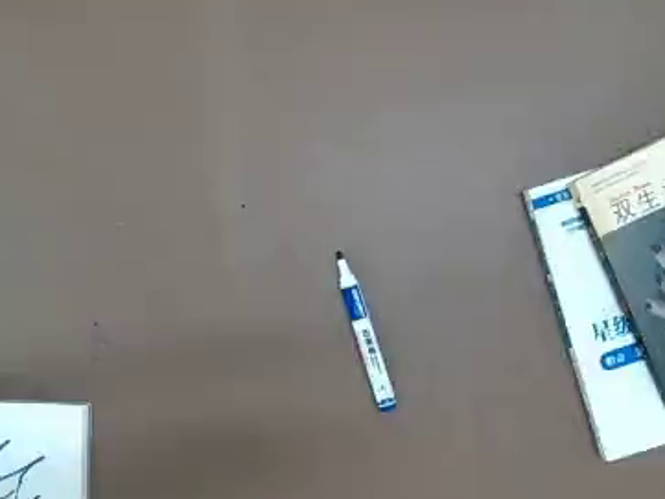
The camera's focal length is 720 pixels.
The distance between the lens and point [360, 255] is 59.1 centimetres.
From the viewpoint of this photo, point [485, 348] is 59.1 centimetres away.
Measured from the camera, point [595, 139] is 59.3 centimetres away.
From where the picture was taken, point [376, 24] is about 59.4 centimetres away.
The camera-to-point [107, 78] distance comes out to 59.3 centimetres.
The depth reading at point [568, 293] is 58.1 centimetres.
